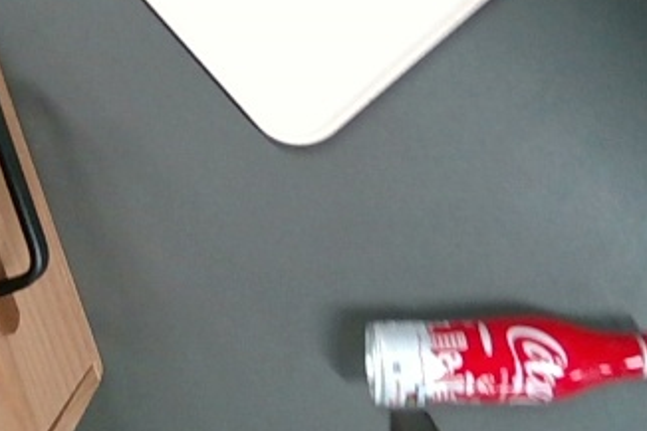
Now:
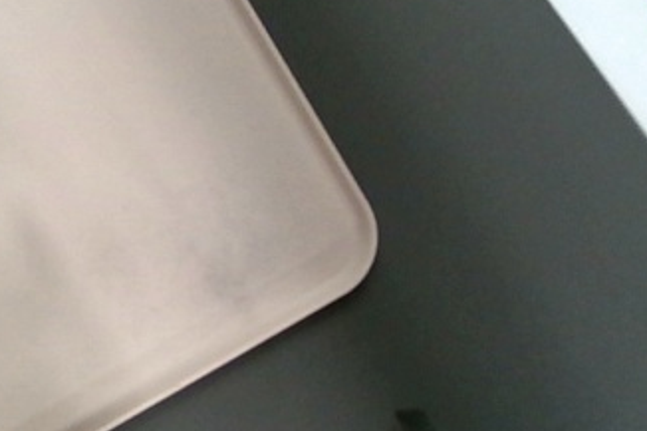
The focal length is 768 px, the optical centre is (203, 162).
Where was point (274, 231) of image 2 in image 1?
out of view
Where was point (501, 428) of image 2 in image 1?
out of view
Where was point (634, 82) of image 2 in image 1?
out of view
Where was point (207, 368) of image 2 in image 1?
[472, 6]
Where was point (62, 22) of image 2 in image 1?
out of view
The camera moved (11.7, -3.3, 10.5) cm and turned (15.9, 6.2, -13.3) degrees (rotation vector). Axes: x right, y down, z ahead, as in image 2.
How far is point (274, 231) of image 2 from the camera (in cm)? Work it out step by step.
Match in image 1: out of view, so can't triangulate
Depth: about 40.7 cm
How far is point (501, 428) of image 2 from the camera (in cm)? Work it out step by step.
Match in image 1: out of view, so can't triangulate
Depth: about 39.4 cm
